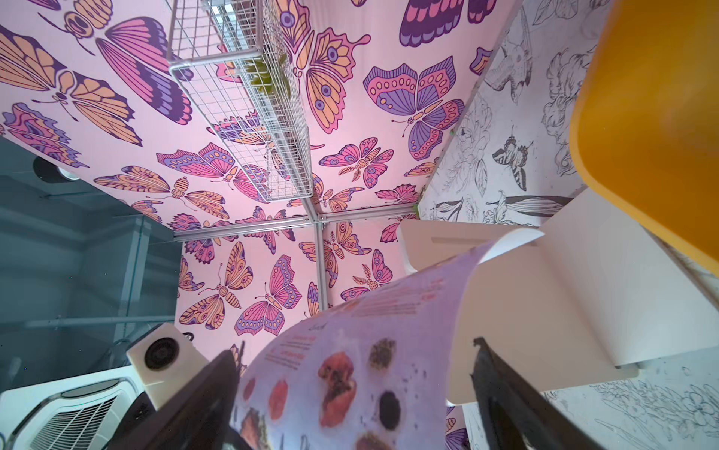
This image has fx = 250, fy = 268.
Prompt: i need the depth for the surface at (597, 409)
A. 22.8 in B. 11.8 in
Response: B. 11.8 in

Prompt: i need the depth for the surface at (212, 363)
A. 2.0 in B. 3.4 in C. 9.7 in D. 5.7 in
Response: B. 3.4 in

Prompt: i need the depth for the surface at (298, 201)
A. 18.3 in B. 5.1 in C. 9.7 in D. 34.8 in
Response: D. 34.8 in

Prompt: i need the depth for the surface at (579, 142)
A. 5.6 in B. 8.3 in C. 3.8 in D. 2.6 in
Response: B. 8.3 in

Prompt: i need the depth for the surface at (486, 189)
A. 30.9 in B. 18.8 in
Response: B. 18.8 in

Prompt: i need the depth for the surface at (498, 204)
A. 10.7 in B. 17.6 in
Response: B. 17.6 in

